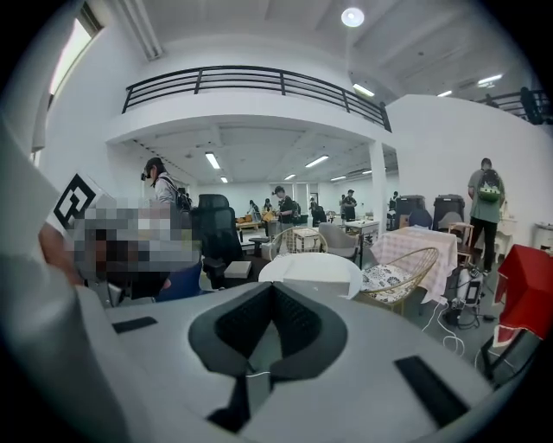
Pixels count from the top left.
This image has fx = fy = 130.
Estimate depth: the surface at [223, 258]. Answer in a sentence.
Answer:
Measured from the camera, the surface at [223, 258] is 122.8 centimeters away.
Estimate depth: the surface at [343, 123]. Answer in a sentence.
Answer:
Measured from the camera, the surface at [343, 123] is 200.1 centimeters away.
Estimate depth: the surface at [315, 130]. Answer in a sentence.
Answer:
Measured from the camera, the surface at [315, 130] is 224.6 centimeters away.
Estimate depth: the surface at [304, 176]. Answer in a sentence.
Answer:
Measured from the camera, the surface at [304, 176] is 562.6 centimeters away.
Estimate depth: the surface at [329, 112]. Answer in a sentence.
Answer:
Measured from the camera, the surface at [329, 112] is 190.2 centimeters away.
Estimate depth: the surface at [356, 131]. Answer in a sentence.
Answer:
Measured from the camera, the surface at [356, 131] is 209.9 centimeters away.
